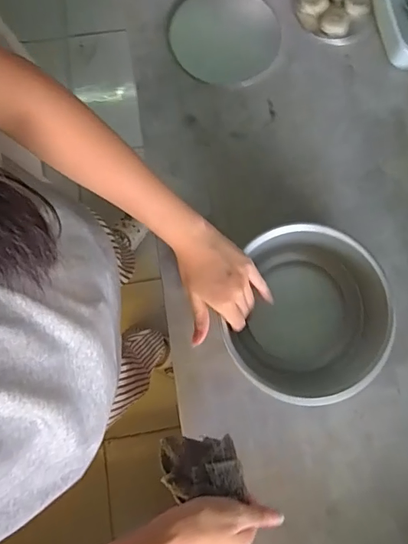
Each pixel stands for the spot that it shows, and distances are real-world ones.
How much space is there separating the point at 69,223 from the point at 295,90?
1.234ft

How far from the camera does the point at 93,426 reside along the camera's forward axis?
40.2cm

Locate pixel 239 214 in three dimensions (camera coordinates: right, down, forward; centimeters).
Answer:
(5.0, -8.1, 59.5)

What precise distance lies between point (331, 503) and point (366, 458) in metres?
0.068

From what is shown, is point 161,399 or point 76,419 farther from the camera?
point 161,399

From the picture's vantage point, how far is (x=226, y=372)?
566 mm

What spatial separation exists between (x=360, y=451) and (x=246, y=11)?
632 millimetres

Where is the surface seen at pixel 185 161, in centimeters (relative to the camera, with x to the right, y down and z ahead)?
(-2.4, -15.4, 60.0)

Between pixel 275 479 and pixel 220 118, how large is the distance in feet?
1.573

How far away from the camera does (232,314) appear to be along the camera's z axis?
466 millimetres

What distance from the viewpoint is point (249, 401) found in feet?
1.884

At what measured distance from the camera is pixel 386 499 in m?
0.538

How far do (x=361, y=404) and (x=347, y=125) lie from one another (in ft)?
1.234

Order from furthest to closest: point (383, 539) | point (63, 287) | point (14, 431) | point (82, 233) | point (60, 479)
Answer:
point (383, 539) > point (82, 233) > point (60, 479) > point (63, 287) > point (14, 431)

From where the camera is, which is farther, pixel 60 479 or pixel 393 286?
pixel 393 286

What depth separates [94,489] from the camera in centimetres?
115.7

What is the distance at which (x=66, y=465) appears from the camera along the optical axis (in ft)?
1.319

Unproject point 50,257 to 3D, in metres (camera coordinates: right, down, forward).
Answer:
(-0.101, -0.011, 0.301)

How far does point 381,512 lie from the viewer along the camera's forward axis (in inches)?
21.14

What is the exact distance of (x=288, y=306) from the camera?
0.541 metres

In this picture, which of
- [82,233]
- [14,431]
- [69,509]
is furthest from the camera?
[69,509]

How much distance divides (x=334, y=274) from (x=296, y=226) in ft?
0.287
